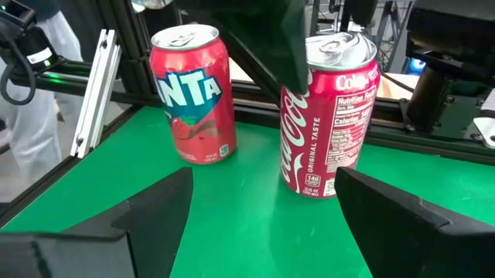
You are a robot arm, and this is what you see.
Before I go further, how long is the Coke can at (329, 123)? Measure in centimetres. 13.0 centimetres
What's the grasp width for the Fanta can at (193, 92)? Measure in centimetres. 5.9 centimetres
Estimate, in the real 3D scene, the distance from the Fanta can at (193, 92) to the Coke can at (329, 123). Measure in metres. 0.105 metres
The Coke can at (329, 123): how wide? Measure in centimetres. 6.1 centimetres
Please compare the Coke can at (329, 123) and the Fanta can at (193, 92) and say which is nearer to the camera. the Coke can
